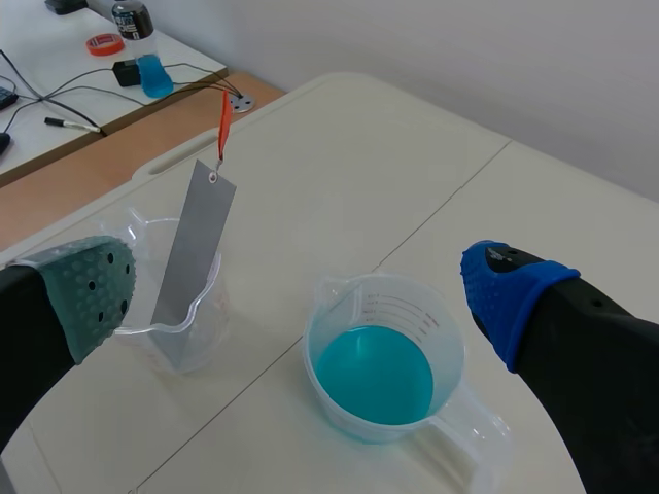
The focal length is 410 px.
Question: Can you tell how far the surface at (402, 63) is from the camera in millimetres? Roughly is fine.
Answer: The depth is 674 millimeters.

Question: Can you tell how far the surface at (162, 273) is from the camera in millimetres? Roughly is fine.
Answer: The depth is 321 millimeters.

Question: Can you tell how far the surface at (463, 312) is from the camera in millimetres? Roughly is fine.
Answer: The depth is 335 millimeters.

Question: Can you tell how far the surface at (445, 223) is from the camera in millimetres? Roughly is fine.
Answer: The depth is 397 millimeters.

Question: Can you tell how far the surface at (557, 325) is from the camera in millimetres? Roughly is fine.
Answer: The depth is 81 millimeters.

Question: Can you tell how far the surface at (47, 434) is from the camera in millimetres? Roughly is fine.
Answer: The depth is 275 millimeters.

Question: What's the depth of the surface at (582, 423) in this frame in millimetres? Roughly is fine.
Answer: 74 millimeters.

